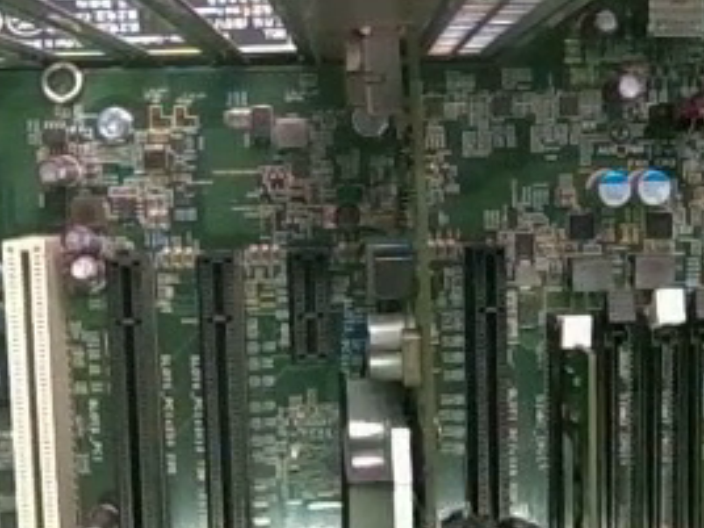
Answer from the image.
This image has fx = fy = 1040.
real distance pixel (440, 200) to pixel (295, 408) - 60mm
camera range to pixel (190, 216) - 243mm
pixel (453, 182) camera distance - 242mm
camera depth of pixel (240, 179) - 243mm
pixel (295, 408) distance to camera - 247mm
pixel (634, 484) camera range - 246mm
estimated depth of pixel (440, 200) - 242mm
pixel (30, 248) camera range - 231mm
